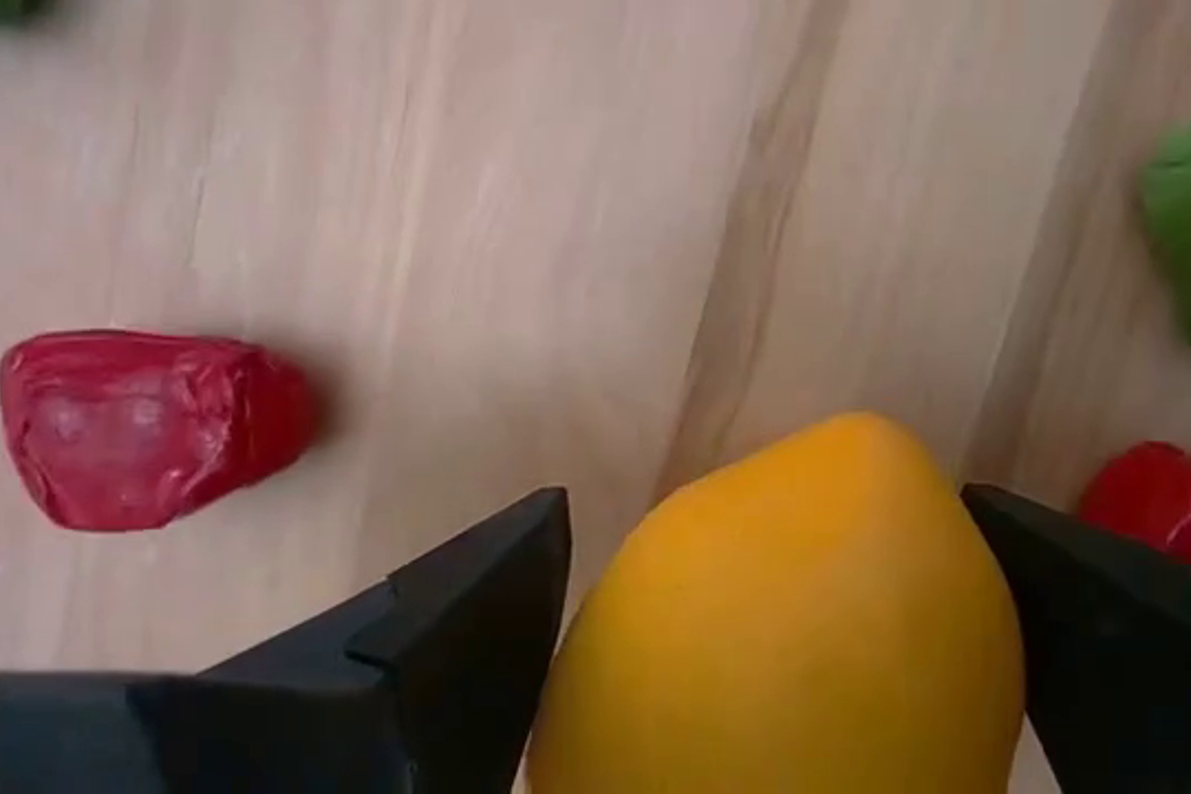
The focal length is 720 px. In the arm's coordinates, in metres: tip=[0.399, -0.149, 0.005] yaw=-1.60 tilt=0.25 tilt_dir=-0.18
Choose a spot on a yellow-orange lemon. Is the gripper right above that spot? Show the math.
Yellow-orange lemon: at (801, 596)
Going straight down, the gripper lands at: (762, 530)
Error right in the image: about -0.001 m
Error up in the image: about 0.003 m
Image right, in the arm's axes = (cos(yaw), sin(yaw)) = (cos(-1.60), sin(-1.60)) = (-0.029, -1.000)
Image up, in the arm's axes = (-sin(yaw), cos(yaw)) = (1.000, -0.029)
Move = error right * image right + error up * image up = -0.001 * (-0.029, -1.000) + 0.003 * (1.000, -0.029) = (0.003, 0.001) m
New position = tip + move = (0.399, -0.149) + (0.003, 0.001) = (0.402, -0.148) m
Distance to move = sqrt(0.003^2 + 0.001^2) = 0.003 m
Lined up (within 0.02 m)? 0.003 < 0.02, so yes
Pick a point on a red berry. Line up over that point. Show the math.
Red berry: at (140, 426)
Going straight down, the gripper lands at: (762, 530)
Error right in the image: about -0.086 m
Error up in the image: about 0.018 m
Image right, in the arm's axes = (cos(yaw), sin(yaw)) = (cos(-1.60), sin(-1.60)) = (-0.029, -1.000)
Image up, in the arm's axes = (-sin(yaw), cos(yaw)) = (1.000, -0.029)
Move = error right * image right + error up * image up = -0.086 * (-0.029, -1.000) + 0.018 * (1.000, -0.029) = (0.020, 0.085) m
New position = tip + move = (0.399, -0.149) + (0.020, 0.085) = (0.419, -0.064) m
Distance to move = sqrt(0.020^2 + 0.085^2) = 0.087 m
Already lined up (within 0.02 m)? 0.087 >= 0.02, so no
